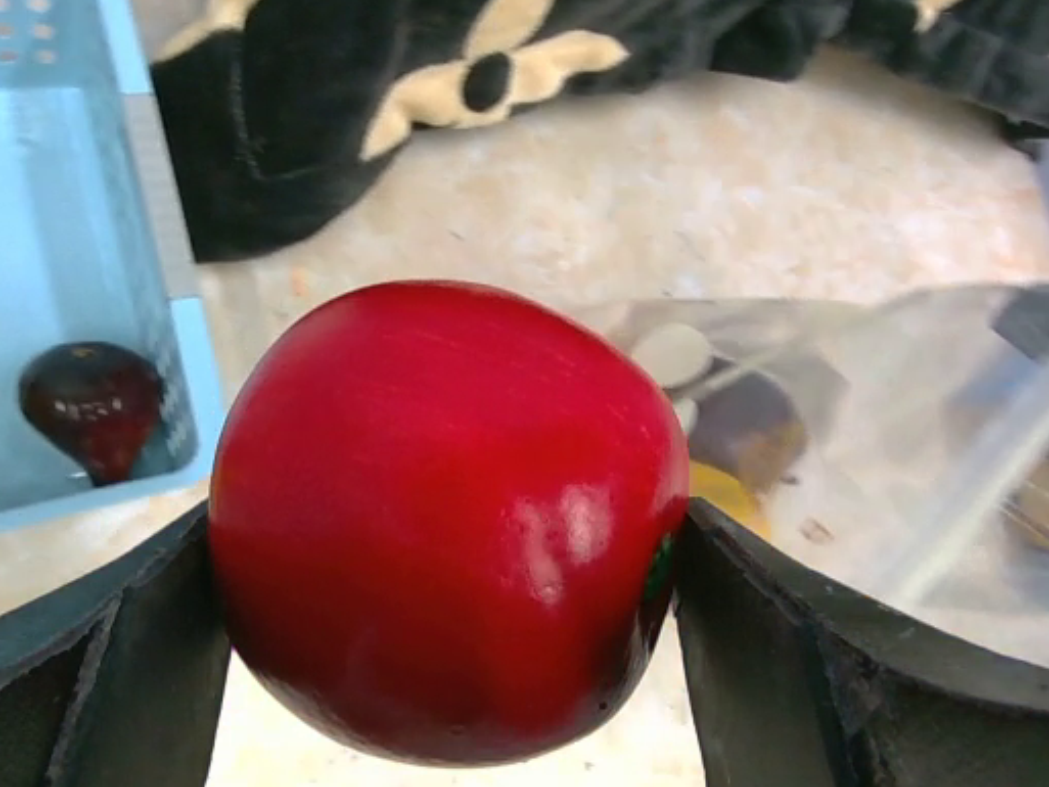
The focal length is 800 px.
### how wide the red fruit at pixel [450, 477] is (centimeters)? Roughly is fine.
approximately 6 cm

